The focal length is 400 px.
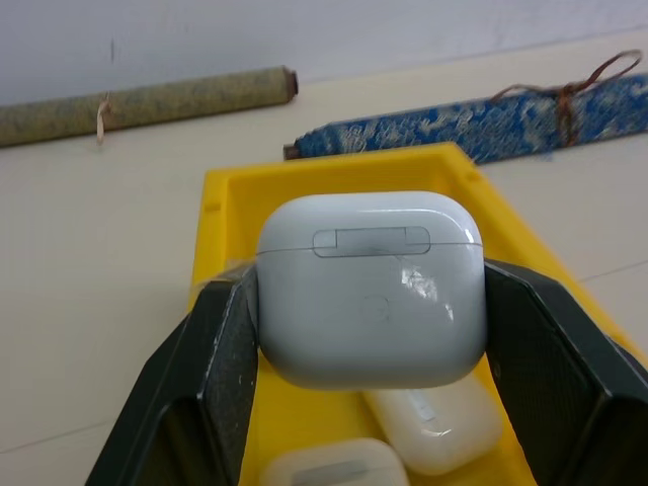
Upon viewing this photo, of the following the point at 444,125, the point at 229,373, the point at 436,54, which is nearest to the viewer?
the point at 229,373

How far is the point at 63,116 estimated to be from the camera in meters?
0.45

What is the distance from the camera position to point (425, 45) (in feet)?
1.93

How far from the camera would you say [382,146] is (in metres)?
0.33

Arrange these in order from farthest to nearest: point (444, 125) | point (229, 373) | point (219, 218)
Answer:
point (444, 125), point (219, 218), point (229, 373)

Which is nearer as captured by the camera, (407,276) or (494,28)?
(407,276)

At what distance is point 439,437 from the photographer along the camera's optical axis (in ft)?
0.46

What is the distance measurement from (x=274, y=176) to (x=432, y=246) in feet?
0.45

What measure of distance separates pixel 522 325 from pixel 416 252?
0.03m

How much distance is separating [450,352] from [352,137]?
27.1cm

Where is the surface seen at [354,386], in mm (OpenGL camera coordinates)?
(8, -31, -88)

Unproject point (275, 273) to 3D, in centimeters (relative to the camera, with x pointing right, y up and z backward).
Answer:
(-1.0, -0.6, -8.9)

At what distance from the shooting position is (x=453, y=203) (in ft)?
0.30

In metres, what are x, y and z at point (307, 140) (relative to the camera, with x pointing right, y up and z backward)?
(-0.011, 0.088, -0.331)

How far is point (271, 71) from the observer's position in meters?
0.49

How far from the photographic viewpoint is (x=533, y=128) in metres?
0.35

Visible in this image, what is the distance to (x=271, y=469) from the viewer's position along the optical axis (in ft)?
0.44

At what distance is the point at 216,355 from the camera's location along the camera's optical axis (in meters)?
0.06

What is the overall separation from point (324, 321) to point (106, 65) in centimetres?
54.6

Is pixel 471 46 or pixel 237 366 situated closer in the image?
pixel 237 366

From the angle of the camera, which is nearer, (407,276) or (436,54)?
(407,276)

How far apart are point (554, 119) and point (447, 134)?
10.4 centimetres

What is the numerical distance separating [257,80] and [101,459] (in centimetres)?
48.7
